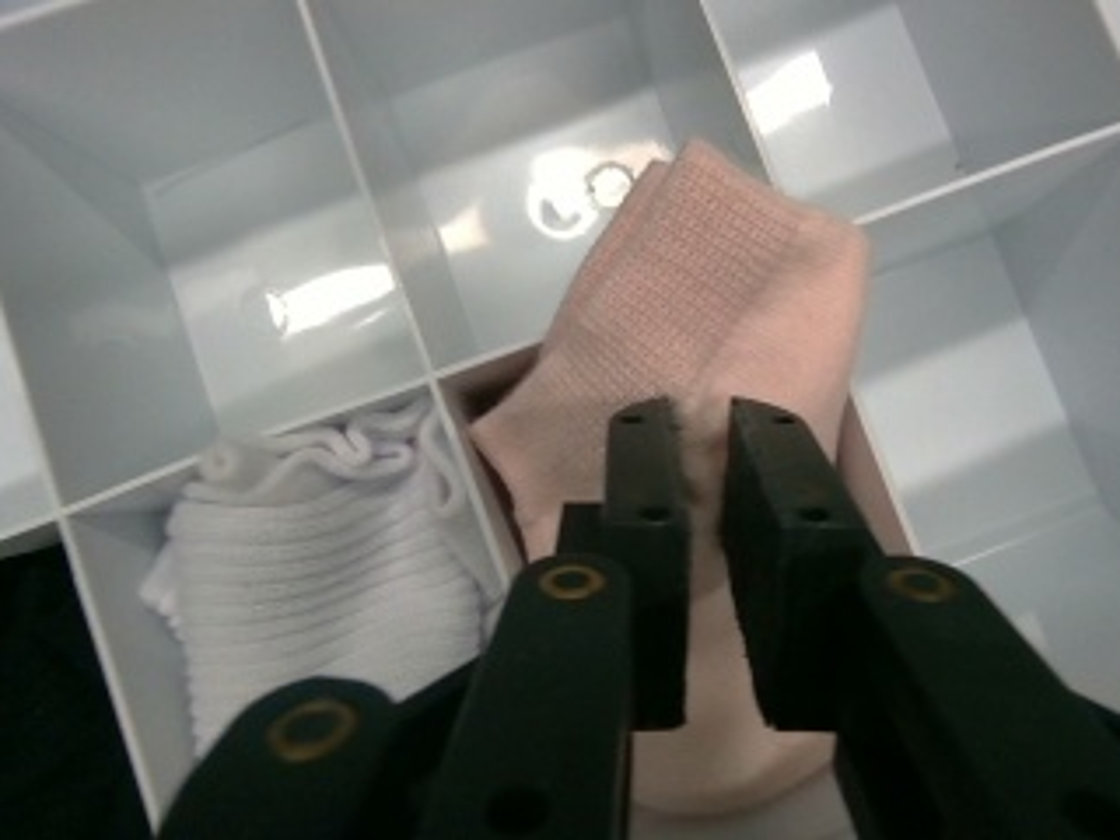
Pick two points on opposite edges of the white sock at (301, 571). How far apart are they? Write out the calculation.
Real size: about 5.5 cm
Opposite edges: (157, 613), (473, 522)
Apparent size = sqrt((473 - 157)^2 + (613 - 522)^2) = 329 px
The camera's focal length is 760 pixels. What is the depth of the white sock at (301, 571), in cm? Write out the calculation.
Distance = focal length * real size / apparent size = 760 * 5.5 / 329 = 12.7 cm
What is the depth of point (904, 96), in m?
0.178
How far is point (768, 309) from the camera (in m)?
0.093
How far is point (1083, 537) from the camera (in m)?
0.169
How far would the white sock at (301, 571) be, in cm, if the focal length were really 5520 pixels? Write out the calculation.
Distance = focal length * real size / apparent size = 5520 * 5.5 / 329 = 92.3 cm
